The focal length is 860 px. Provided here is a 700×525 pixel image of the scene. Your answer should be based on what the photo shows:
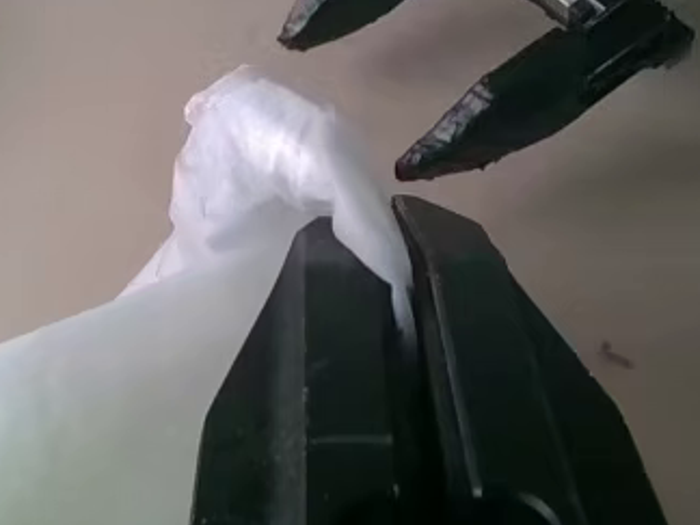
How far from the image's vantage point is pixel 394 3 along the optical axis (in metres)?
0.25

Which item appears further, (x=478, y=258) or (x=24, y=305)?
(x=24, y=305)

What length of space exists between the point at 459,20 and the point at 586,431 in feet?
0.74

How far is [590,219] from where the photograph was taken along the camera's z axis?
241 mm

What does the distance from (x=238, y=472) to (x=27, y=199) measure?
0.19 metres

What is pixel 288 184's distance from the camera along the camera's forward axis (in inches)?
3.71

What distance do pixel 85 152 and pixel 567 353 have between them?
0.20 metres

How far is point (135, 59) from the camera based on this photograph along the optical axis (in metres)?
0.26

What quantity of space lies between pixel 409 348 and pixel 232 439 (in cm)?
1.7

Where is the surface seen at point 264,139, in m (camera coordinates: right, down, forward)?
(-0.010, -0.014, 0.098)

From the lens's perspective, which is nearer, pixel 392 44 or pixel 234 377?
pixel 234 377

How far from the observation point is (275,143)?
96mm

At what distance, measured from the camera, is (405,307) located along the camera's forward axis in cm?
7.6

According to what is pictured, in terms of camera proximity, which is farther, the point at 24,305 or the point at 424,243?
the point at 24,305

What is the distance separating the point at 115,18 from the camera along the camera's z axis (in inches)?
10.57

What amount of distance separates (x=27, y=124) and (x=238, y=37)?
71 mm

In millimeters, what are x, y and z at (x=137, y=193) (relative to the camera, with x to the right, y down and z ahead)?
(-59, -19, 235)

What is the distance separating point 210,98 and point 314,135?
2.6 centimetres

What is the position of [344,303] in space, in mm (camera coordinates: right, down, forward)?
(-1, 3, 73)

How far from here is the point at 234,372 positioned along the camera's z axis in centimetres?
7.0

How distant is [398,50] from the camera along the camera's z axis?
0.27 metres
